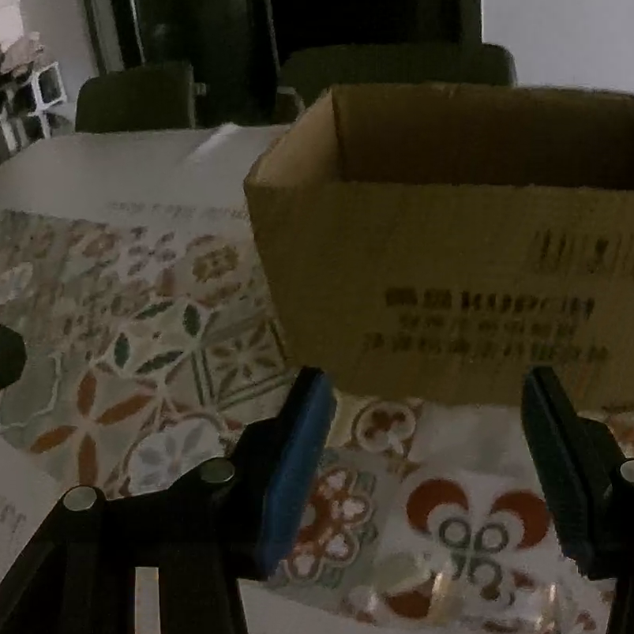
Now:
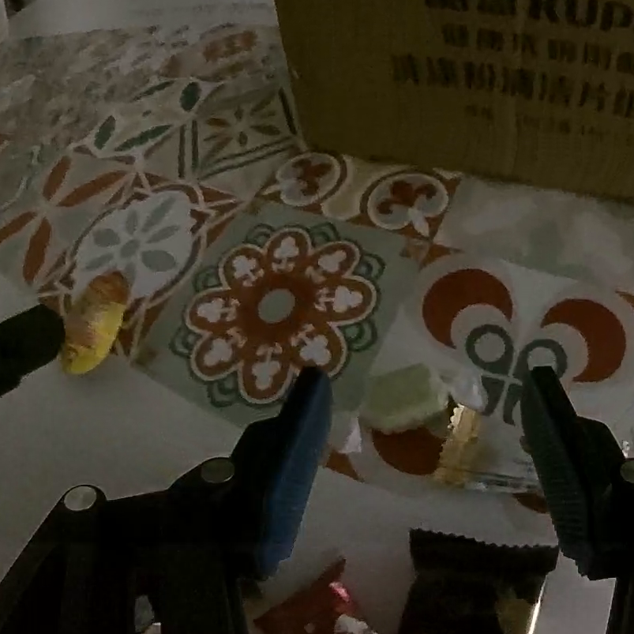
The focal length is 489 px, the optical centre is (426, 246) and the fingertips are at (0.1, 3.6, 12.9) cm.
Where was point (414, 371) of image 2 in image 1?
[405, 556]
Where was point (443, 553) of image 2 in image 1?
out of view
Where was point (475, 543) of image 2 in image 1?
out of view
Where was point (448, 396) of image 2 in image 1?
[430, 570]
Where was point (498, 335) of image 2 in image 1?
[460, 524]
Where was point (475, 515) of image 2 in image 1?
out of view
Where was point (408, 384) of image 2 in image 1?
[402, 565]
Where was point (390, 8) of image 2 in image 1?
[359, 304]
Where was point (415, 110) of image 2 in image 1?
[383, 362]
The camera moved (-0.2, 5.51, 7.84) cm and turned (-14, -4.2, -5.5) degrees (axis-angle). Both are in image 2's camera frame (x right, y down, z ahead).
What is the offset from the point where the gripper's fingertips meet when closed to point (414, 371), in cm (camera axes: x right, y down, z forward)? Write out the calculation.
In image 1: (405, 556)
Lens distortion: too large to triangulate
Depth ≈ 15.2 cm
Right of the camera = (x - centre x) × depth / focal length = (414 - 426) × 15.2 / 489 = -0.4 cm
Down from the camera = (y - centre y) × depth / focal length = (371 - 246) × 15.2 / 489 = 3.9 cm
Offset = (right, down, depth) - fingertips = (-0.4, 3.9, 15.2) - (0.1, 3.6, 12.9) = (-0.5, 0.3, 2.3) cm
Between the fingers? no
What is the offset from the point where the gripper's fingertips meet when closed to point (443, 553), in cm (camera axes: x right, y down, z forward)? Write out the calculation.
In image 1: out of view, so can't triangulate
Depth ≈ 11.1 cm
Right of the camera ≈ 0.4 cm
Down from the camera ≈ 8.1 cm
Offset = (right, down, depth) - fingertips = (0.4, 8.1, 11.1) - (0.1, 3.6, 12.9) = (0.3, 4.5, -1.8) cm
Between the fingers? no
